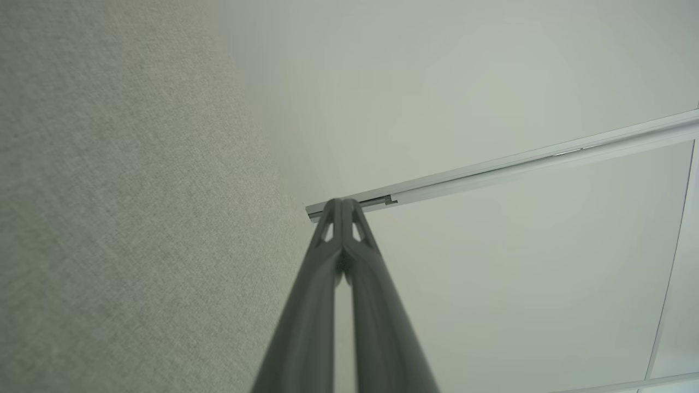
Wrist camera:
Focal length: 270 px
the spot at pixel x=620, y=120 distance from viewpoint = 596mm
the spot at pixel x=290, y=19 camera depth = 595mm
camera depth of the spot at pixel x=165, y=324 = 163mm
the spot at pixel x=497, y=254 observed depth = 786mm
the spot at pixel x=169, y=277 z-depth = 172mm
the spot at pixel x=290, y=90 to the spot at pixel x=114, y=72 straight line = 517mm
